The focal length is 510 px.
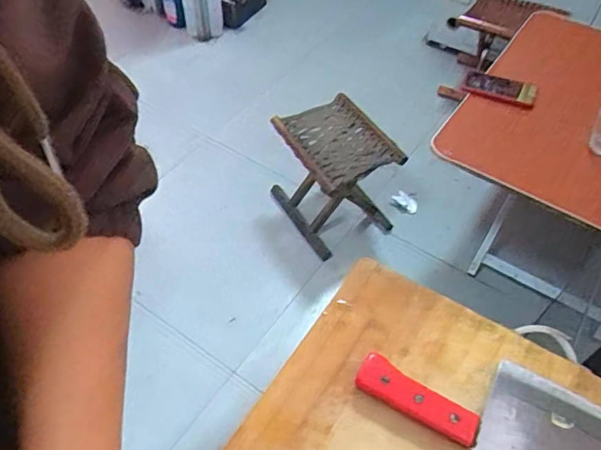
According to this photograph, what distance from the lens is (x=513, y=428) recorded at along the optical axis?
1.338 ft

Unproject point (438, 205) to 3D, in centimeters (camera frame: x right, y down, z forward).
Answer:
(41.5, -5.7, 153.9)

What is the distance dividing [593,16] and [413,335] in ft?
7.168

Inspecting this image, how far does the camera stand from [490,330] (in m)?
0.467

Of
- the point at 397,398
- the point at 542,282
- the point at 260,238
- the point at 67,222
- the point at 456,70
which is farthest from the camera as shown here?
the point at 456,70

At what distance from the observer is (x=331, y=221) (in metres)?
1.486

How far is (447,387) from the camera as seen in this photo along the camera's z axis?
1.424 ft

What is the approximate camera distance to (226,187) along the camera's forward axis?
162.9cm

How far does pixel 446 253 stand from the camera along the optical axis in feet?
4.816

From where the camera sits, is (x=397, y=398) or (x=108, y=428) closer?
(x=108, y=428)

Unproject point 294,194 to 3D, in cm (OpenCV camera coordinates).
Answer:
(-1.7, -9.2, 151.9)

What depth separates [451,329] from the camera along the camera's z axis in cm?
46.9

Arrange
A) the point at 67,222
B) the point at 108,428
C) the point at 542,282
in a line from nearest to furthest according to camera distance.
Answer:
the point at 67,222 → the point at 108,428 → the point at 542,282

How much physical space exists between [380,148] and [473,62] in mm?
1099

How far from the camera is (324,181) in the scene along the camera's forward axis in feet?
4.038

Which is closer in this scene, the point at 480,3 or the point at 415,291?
the point at 415,291

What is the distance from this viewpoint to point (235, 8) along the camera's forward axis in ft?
6.669

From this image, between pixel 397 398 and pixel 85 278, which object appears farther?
pixel 397 398

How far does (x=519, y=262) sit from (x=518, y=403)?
1047mm

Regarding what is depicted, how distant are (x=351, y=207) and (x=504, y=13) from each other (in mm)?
1023

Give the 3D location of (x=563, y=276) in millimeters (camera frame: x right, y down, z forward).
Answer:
(678, 132, 1330)

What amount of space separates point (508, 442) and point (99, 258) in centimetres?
33.7

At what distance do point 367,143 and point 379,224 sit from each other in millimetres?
272
